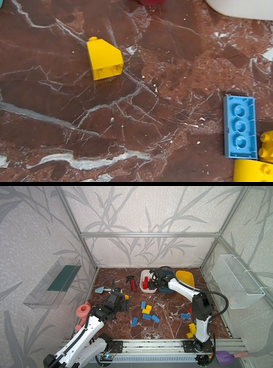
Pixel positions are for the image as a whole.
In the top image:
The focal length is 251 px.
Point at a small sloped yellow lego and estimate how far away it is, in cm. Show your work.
Pixel: (104, 58)
Edges: (102, 39), (110, 77)
Size in the image = √((110 - 102)² + (77 - 39)²) = 39 px
Real size ≈ 4.0 cm
Depth = focal length × real size / size in the image = 251 × 4.0 / 39 = 25.7 cm
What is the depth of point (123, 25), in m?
0.294
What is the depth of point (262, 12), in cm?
28.7
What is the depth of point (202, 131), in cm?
28.0
